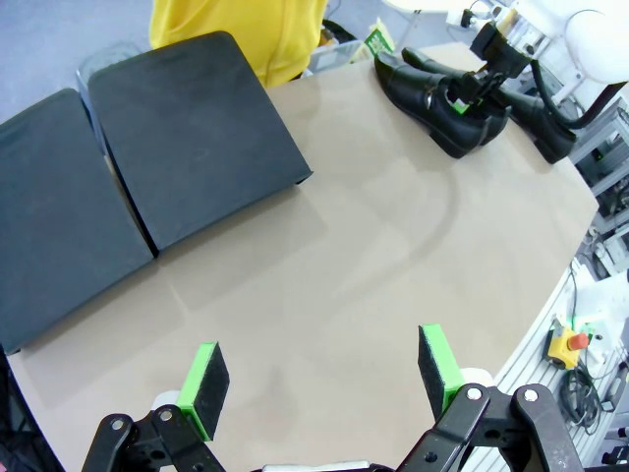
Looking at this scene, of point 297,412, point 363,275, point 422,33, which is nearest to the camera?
point 297,412

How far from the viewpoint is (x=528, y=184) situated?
67.1cm

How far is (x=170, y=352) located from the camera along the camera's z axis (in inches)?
14.88

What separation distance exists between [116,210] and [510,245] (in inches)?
24.41

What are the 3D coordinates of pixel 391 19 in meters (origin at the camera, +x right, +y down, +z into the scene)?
(0.588, -1.735, 2.382)

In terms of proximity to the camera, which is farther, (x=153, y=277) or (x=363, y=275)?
(x=363, y=275)

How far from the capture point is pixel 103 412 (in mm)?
326

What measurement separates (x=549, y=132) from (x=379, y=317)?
2.039 feet

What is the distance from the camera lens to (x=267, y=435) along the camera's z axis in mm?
371

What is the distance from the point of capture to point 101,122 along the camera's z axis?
0.352m

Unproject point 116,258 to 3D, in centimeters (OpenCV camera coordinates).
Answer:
(-21.2, 1.8, 33.9)

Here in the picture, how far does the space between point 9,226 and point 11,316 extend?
9.8cm

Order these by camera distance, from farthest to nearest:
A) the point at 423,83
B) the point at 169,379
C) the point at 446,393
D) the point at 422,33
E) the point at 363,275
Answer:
the point at 422,33 → the point at 423,83 → the point at 363,275 → the point at 169,379 → the point at 446,393

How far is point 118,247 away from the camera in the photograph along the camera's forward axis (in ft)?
1.120

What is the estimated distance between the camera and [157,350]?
14.75 inches

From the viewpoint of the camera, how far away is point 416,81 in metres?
0.599

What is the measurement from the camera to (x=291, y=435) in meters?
0.378

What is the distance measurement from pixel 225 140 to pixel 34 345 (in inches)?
13.88

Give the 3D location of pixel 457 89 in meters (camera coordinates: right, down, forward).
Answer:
(0.254, -0.272, 0.570)

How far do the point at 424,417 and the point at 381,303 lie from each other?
170mm

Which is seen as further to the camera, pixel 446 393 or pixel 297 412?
pixel 297 412

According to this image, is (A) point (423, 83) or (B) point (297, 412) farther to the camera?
(A) point (423, 83)

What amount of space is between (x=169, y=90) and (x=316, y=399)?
42.0 centimetres
